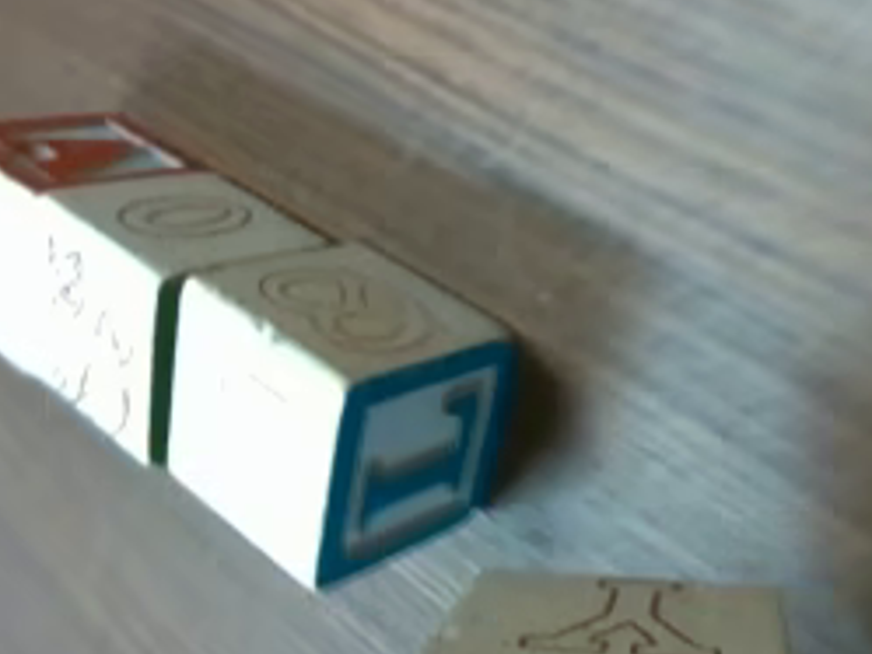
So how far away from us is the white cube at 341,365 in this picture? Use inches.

5.0

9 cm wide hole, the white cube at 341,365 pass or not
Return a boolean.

True

